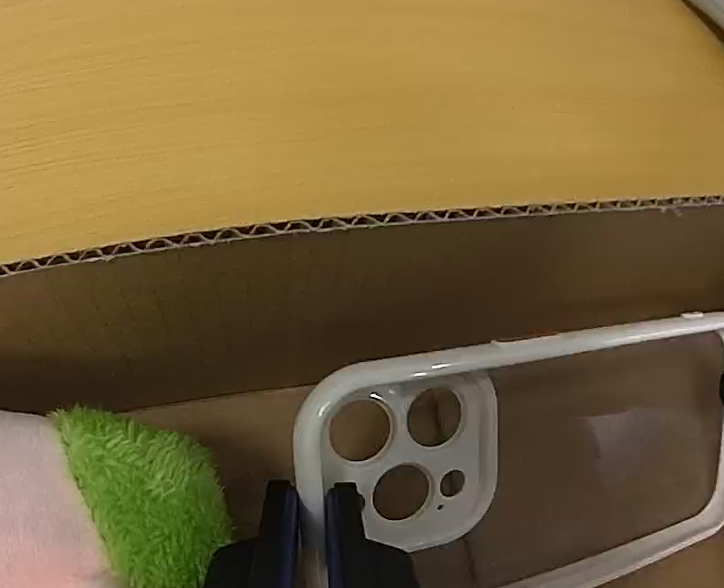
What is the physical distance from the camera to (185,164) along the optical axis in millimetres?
221

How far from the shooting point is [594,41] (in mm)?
326

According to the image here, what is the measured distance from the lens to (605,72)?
30.6 cm

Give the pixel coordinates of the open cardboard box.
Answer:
[272,309]

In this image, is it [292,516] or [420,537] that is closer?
[292,516]

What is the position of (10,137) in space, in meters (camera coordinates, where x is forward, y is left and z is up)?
(0.223, 0.164, 0.079)

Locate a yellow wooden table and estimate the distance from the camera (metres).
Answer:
[217,79], 0.253 metres

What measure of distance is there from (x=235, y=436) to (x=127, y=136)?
14.8 centimetres

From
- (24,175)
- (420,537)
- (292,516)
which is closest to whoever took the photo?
(292,516)

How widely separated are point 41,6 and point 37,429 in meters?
0.307

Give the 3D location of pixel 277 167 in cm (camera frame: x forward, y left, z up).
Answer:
(22.5, 3.4, 5.2)

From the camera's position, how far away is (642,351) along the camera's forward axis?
0.187 m

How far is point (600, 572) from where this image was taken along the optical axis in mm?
141

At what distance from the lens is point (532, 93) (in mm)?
279

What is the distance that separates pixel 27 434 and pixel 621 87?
13.45 inches

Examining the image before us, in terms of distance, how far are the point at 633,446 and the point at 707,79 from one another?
30.9cm

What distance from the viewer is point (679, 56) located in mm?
342

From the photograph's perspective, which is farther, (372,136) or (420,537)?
(372,136)

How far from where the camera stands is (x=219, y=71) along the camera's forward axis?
257mm
